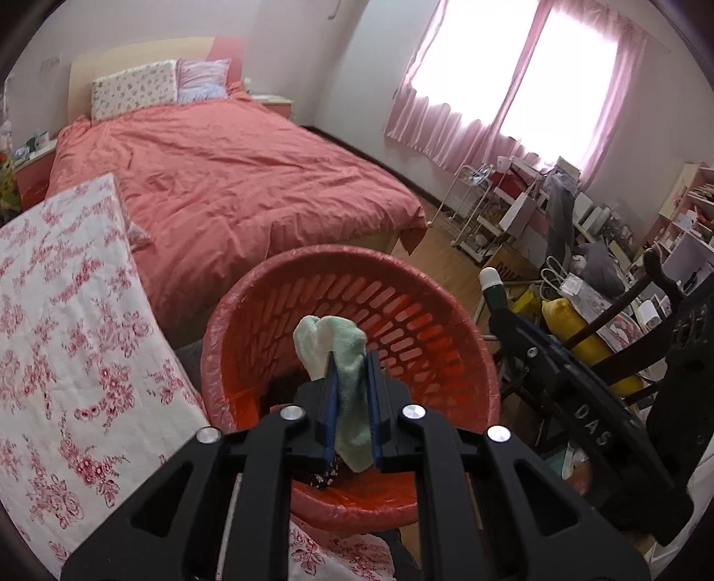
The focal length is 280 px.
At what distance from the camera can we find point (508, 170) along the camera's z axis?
1.487 meters

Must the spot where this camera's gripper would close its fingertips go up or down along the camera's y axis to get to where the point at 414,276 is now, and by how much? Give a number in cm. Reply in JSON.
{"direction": "up", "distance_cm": 5.3}

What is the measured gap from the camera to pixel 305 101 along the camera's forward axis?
249.8 centimetres

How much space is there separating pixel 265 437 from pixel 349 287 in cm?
28.6

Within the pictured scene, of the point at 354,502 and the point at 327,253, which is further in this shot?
the point at 327,253

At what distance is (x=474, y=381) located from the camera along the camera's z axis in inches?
10.67

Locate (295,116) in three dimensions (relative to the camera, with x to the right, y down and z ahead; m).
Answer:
(-0.669, -1.955, 2.585)

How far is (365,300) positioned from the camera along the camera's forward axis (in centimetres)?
36.0

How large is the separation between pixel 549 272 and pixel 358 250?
3.019ft

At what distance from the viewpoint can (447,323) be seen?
31.5cm

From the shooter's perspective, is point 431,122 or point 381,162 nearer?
point 431,122

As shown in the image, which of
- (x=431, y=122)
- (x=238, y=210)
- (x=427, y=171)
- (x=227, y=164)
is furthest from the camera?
(x=427, y=171)

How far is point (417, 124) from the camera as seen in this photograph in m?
2.090

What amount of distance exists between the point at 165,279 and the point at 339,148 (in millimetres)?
1131

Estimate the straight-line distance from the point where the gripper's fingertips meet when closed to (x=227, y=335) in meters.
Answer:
0.123

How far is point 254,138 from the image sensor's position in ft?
3.697

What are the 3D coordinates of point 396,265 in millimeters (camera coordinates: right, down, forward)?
(48, -31, 322)

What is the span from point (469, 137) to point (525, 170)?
627 millimetres

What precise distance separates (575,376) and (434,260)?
5.723ft

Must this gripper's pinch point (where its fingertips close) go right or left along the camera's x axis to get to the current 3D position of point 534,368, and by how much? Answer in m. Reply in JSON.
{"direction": "right", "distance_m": 0.088}

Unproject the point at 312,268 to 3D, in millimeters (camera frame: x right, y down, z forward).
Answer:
(-48, -26, 304)

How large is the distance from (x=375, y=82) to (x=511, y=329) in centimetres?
290.0

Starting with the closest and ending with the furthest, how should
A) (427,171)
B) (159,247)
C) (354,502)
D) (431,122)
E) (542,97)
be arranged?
(354,502) < (159,247) < (542,97) < (431,122) < (427,171)

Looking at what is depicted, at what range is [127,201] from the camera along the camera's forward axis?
560 millimetres

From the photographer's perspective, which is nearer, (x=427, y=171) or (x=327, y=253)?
(x=327, y=253)

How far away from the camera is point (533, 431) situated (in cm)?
98.8

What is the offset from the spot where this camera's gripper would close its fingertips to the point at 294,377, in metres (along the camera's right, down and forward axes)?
(-0.099, 0.104, 0.293)
